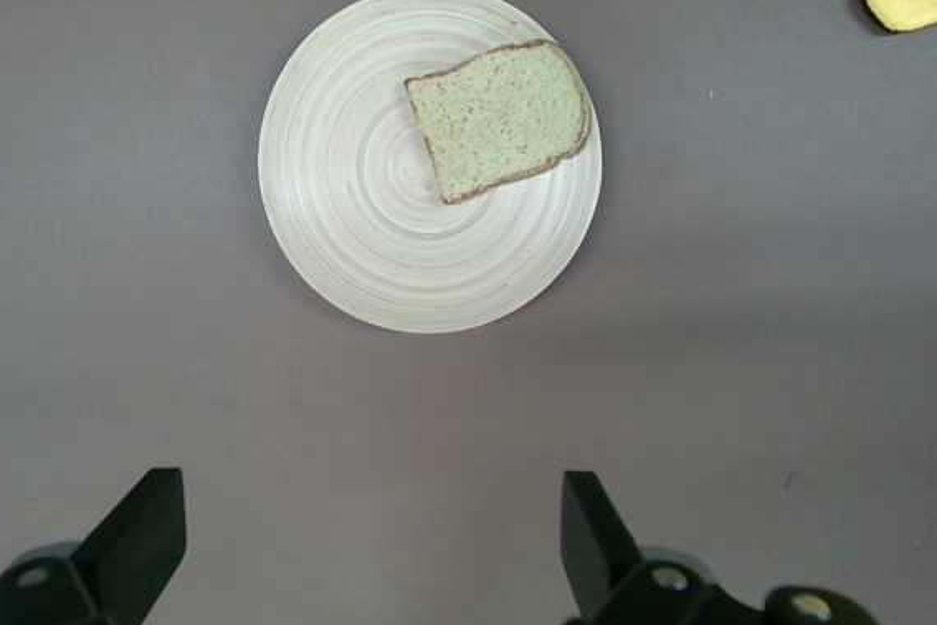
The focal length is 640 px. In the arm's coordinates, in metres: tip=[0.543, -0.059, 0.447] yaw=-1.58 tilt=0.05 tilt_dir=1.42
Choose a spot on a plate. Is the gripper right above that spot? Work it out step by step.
Plate: at (402, 260)
Spot straight below the gripper: (428, 296)
Error right in the image ≈ -0.023 m
Error up in the image ≈ 0.034 m
Image right, in the arm's axes = (cos(yaw), sin(yaw)) = (cos(-1.58), sin(-1.58)) = (-0.009, -1.000)
Image up, in the arm's axes = (-sin(yaw), cos(yaw)) = (1.000, -0.009)
Move = error right × image right + error up × image up = -0.023 × (-0.009, -1.000) + 0.034 × (1.000, -0.009) = (0.034, 0.023) m
Target = tip + move = (0.543, -0.059) + (0.034, 0.023) = (0.577, -0.036) m
Length of the move = √(0.034² + 0.023²) = 0.041 m
Lined up (within 0.02 m)? 0.041 ≥ 0.02, so no
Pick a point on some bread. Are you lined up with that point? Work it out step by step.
Bread: at (501, 114)
Spot straight below the gripper: (428, 296)
Error right in the image ≈ 0.068 m
Error up in the image ≈ 0.160 m
Image right, in the arm's axes = (cos(yaw), sin(yaw)) = (cos(-1.58), sin(-1.58)) = (-0.009, -1.000)
Image up, in the arm's axes = (-sin(yaw), cos(yaw)) = (1.000, -0.009)
Move = error right × image right + error up × image up = 0.068 × (-0.009, -1.000) + 0.160 × (1.000, -0.009) = (0.159, -0.069) m
Target = tip + move = (0.543, -0.059) + (0.159, -0.069) = (0.702, -0.128) m
Length of the move = √(0.159² + (-0.069)²) = 0.173 m
Lined up (within 0.02 m)? 0.173 ≥ 0.02, so no
